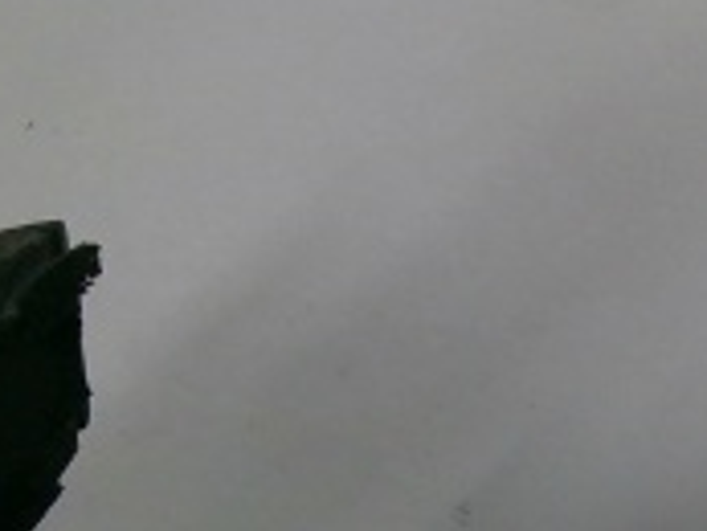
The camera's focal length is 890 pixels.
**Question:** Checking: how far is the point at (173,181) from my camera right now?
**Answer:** Around 0.17 metres.

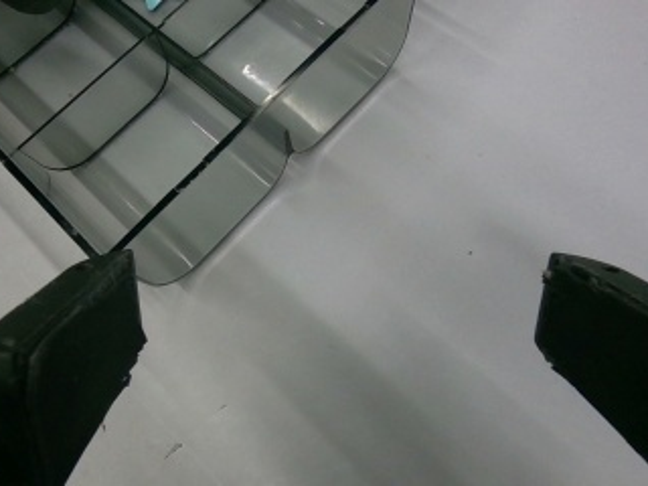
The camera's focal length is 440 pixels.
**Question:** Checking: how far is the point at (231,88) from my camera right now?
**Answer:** Around 0.16 metres.

